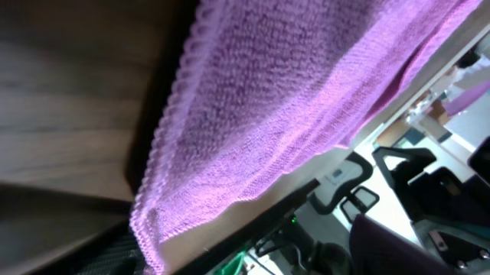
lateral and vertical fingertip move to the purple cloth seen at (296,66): right 1.7 cm, up 5.7 cm
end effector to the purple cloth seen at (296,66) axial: 1.4 cm
